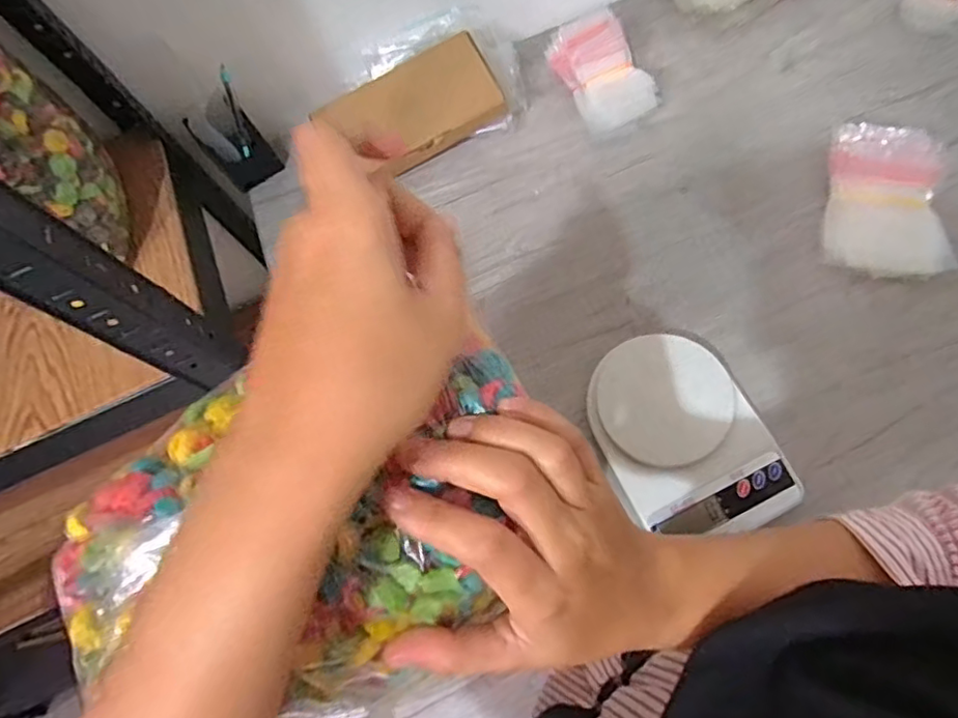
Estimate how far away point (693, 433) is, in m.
0.488
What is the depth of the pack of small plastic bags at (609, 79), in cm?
66.2
